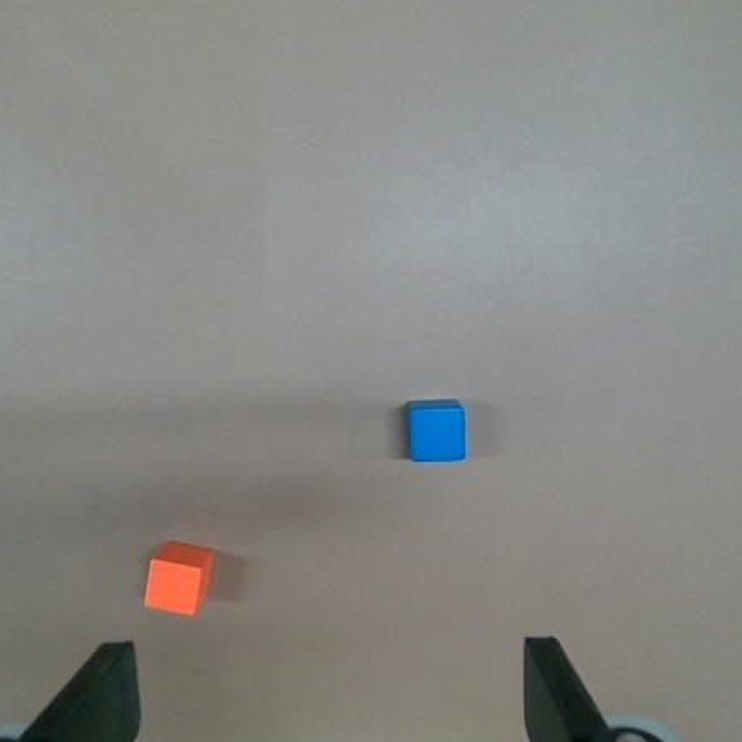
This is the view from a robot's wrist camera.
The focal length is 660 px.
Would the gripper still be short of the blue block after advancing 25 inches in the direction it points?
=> No
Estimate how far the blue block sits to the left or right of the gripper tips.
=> 2.7 inches to the right
